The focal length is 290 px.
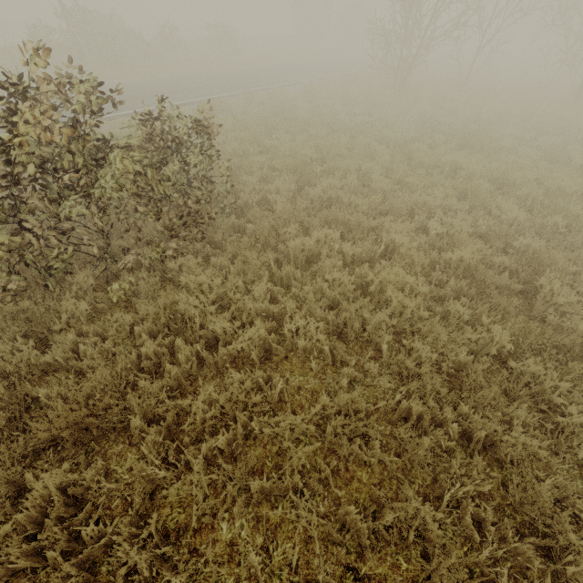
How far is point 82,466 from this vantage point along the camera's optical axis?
2.83m

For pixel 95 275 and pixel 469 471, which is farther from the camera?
pixel 95 275

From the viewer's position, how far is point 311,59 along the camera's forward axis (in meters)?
31.8

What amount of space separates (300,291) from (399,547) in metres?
3.45

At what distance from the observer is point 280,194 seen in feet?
21.9

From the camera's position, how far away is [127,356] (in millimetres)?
3586

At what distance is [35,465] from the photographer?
2.84 m

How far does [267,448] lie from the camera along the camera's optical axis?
319 cm

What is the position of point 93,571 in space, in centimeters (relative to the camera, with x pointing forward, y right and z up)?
(245, -167, -236)

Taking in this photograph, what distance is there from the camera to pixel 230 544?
2.60m

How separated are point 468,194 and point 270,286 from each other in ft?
18.7

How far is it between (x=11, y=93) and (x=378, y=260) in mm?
5747

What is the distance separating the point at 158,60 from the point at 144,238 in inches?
1119

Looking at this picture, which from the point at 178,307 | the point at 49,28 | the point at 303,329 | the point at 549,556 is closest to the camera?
the point at 549,556

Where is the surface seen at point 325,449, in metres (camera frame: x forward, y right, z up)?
(3.11, 0.36, -1.69)

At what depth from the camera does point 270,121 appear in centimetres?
1073

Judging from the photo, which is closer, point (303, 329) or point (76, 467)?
point (76, 467)

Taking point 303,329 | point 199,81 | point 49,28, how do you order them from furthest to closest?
1. point 49,28
2. point 199,81
3. point 303,329

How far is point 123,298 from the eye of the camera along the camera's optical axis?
4391mm

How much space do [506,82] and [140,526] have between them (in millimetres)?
28926

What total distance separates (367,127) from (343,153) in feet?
11.6

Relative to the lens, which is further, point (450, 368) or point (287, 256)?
point (287, 256)
